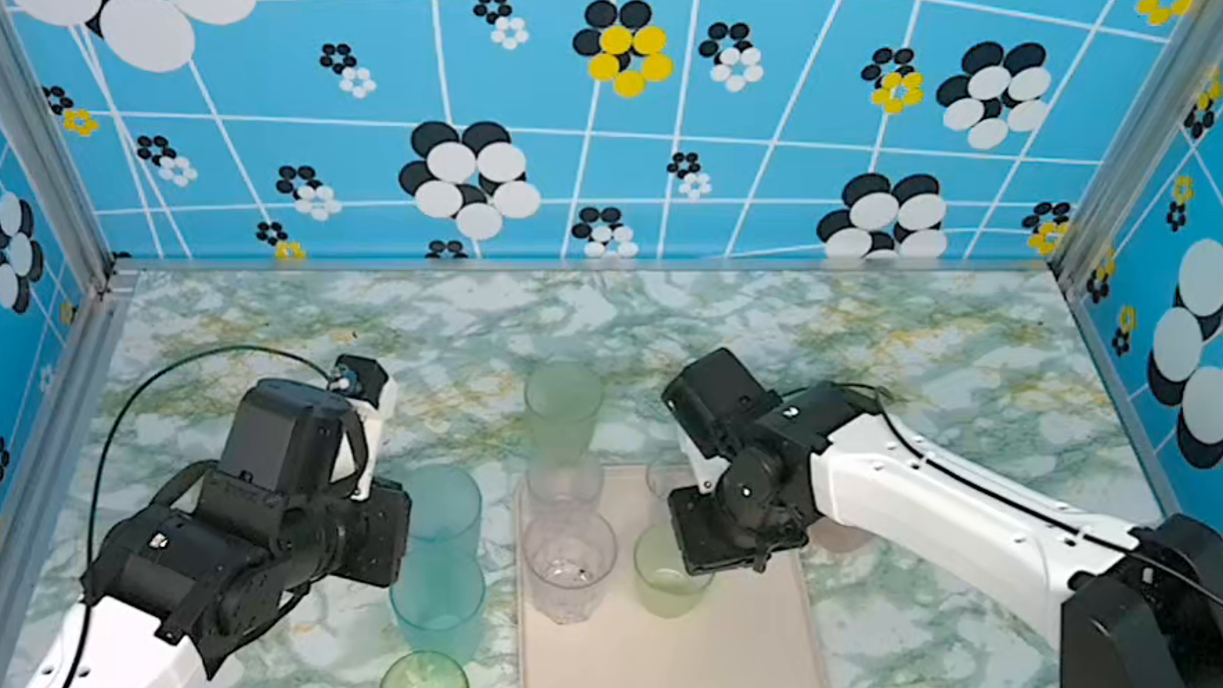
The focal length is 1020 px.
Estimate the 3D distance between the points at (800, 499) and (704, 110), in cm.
57.9
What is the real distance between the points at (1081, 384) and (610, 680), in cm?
62.8
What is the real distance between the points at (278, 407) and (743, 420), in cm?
33.3
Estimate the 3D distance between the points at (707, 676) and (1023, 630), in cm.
29.6
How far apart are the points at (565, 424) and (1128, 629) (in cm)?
59.0
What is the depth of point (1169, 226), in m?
1.082
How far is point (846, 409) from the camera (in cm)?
65.4
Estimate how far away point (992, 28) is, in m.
1.018
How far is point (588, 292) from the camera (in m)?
1.208
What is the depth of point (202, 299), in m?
1.199
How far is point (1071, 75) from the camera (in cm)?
107.3
